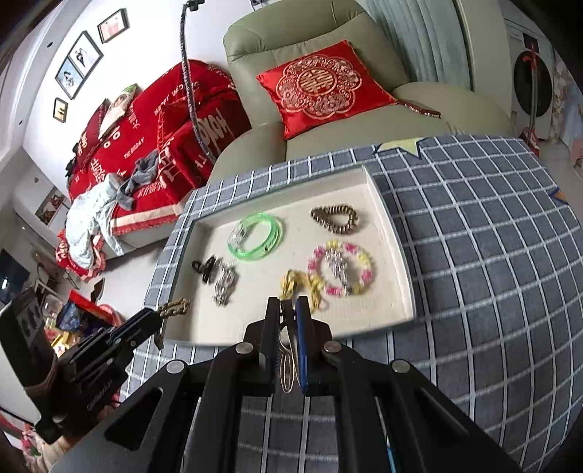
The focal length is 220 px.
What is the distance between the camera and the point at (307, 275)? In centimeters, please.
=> About 24.9 centimeters
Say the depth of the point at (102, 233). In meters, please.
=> About 1.174 meters
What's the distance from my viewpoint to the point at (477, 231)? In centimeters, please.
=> About 19.1 centimeters
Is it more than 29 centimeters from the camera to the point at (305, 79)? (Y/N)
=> Y
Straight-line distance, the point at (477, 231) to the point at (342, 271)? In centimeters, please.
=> About 17.6 centimeters
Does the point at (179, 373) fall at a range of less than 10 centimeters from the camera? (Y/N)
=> Y
